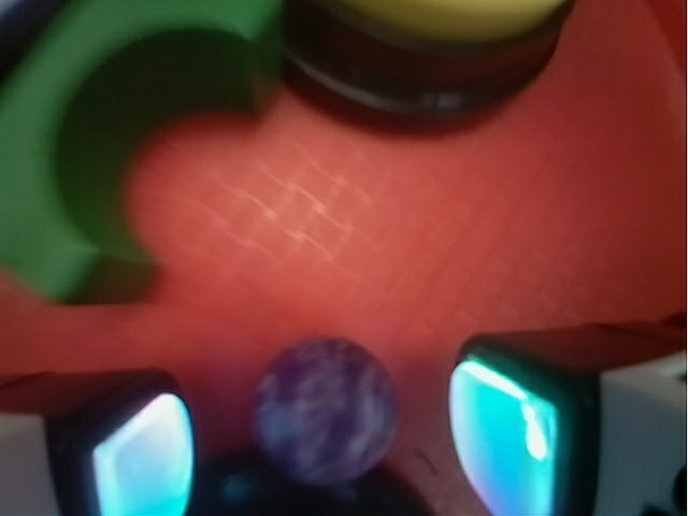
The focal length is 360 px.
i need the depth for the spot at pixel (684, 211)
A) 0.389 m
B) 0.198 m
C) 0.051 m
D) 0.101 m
D) 0.101 m
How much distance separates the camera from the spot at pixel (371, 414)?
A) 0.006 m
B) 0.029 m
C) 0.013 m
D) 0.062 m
D) 0.062 m
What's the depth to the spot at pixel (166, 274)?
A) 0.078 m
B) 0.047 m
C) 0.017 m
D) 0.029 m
A) 0.078 m
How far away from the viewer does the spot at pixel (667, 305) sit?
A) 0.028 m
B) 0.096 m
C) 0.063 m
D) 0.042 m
B) 0.096 m
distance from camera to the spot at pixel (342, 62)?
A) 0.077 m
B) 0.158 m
A) 0.077 m
